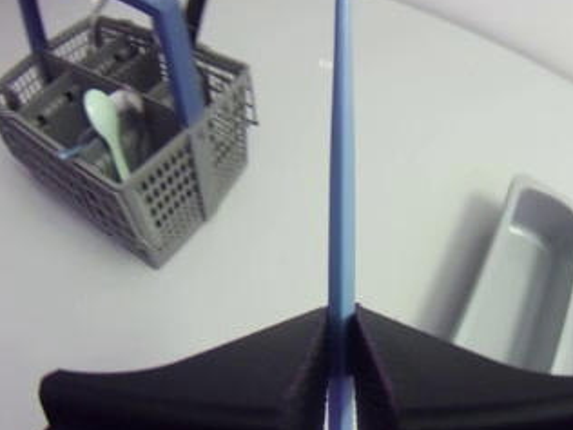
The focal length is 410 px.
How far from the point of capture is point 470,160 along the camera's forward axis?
1.405 ft

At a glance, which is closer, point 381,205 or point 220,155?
point 220,155

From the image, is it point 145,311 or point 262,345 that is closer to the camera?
point 262,345

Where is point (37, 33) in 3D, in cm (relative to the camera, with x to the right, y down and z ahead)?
(-24.9, -17.0, 31.9)

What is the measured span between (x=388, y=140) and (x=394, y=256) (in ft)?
0.480

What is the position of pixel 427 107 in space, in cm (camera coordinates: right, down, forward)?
(17.1, -13.3, 47.6)

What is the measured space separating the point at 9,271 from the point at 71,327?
97 millimetres

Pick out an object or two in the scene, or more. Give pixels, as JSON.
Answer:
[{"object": "thin blue stick", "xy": [343, 138]}]

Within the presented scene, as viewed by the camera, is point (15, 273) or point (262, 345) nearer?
point (262, 345)

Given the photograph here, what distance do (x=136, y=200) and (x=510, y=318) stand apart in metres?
0.319

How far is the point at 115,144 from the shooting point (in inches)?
11.31

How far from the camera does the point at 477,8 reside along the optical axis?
0.587 metres

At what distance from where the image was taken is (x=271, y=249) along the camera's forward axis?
357mm

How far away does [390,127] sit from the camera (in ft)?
1.482

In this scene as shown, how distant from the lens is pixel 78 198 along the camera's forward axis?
314mm

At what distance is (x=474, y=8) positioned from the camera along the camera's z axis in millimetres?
592

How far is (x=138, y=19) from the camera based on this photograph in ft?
1.904

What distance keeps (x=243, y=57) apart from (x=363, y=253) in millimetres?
318
